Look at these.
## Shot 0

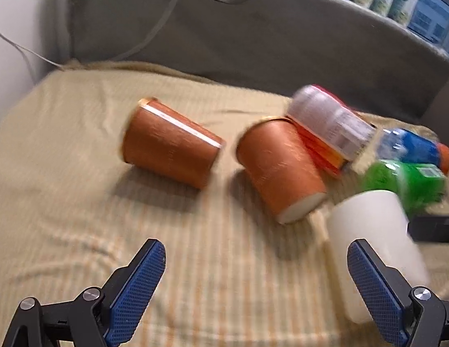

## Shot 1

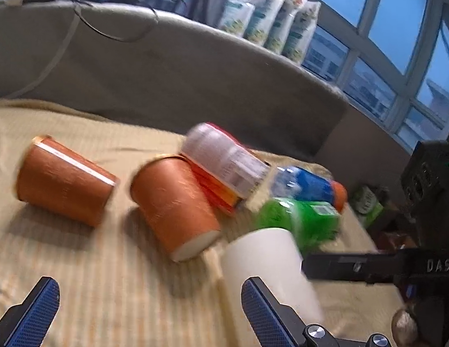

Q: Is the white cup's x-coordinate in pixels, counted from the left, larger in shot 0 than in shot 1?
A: yes
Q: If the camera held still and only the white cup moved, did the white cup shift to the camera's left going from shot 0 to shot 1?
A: yes
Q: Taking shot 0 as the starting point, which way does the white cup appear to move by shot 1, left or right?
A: left
